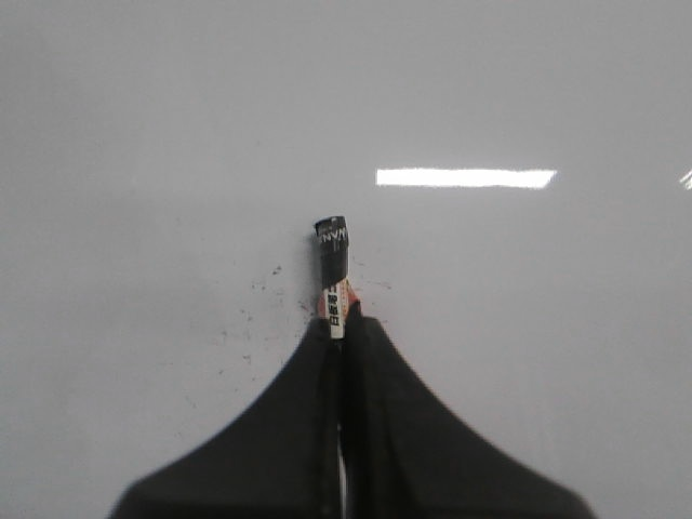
Prompt: how far away is the surface at (127, 359) from the camera in this shot
I need it in cm. Answer in JSON.
Response: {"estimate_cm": 37.6}

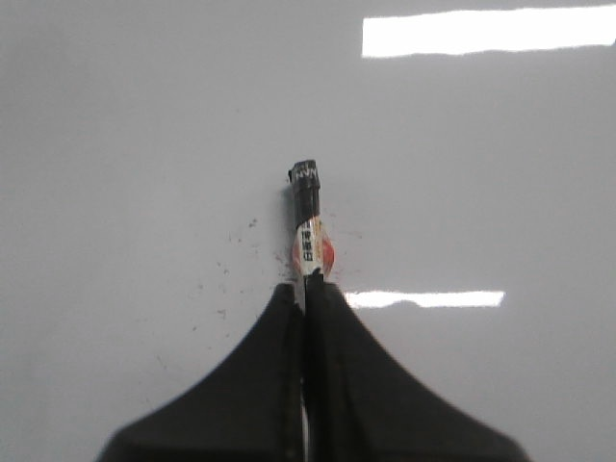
Prompt: how far away is the surface at (376, 279) from the camera in this shot
I need it in cm. Answer in JSON.
Response: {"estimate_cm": 33.8}

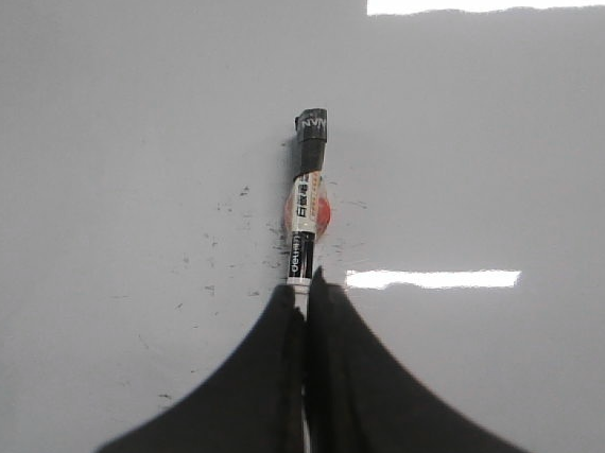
Prompt: how far away is the surface at (481, 184) from the camera in this shot
I need it in cm. Answer in JSON.
Response: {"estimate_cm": 34.4}

